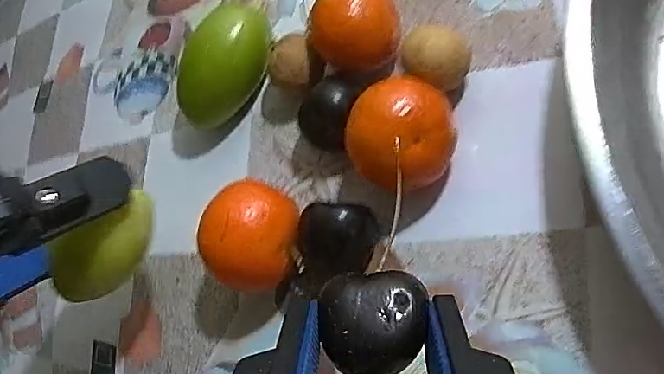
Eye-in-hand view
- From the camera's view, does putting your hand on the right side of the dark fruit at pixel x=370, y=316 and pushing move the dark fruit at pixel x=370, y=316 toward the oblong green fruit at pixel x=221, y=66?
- yes
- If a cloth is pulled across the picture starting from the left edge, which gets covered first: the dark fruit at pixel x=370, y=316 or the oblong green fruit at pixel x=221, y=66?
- the oblong green fruit
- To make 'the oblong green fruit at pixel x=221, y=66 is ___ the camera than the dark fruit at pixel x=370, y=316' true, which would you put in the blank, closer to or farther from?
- farther from
